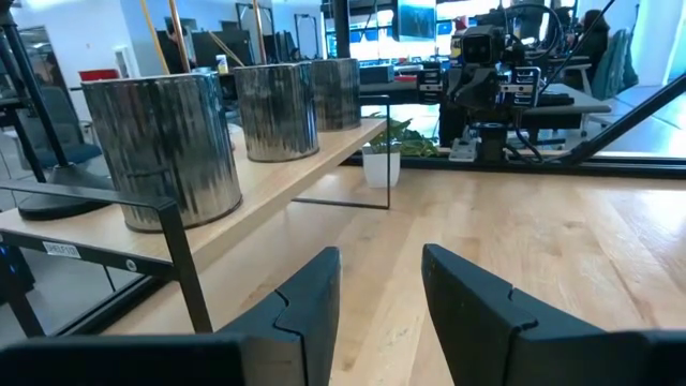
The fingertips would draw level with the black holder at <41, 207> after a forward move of 125 mm.
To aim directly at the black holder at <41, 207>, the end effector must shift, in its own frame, down.
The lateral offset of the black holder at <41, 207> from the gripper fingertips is 222 mm to the left.
